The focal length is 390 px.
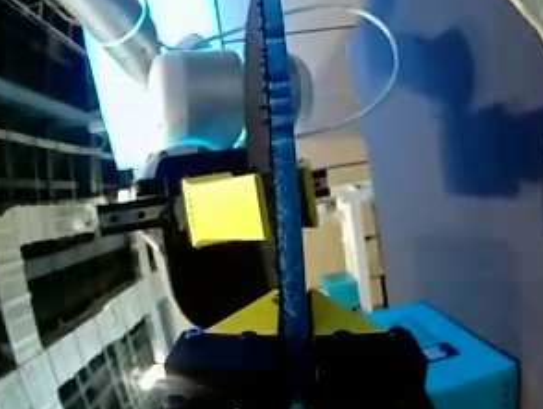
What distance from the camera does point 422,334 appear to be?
1.797 ft

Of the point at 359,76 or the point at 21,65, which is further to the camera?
the point at 21,65

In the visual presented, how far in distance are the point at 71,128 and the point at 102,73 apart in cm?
431.6

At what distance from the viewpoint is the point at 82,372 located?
475.3 cm

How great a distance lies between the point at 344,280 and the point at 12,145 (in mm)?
4387

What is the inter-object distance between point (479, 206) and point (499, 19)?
228 millimetres

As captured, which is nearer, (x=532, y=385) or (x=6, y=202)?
(x=532, y=385)

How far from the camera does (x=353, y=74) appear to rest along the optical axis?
1.031m

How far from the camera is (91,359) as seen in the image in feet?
16.217

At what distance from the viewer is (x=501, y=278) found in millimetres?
396

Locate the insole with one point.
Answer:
(265, 97)

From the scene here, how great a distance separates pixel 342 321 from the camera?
0.095 m

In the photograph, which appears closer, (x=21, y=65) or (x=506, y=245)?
(x=506, y=245)

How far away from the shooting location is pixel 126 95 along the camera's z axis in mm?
1699

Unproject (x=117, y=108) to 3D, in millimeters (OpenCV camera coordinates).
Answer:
(-745, -436, 1728)

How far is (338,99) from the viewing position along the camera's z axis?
2.145m

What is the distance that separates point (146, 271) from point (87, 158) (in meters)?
2.123

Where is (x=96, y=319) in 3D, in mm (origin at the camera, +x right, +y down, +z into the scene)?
(-2517, 1729, 5122)
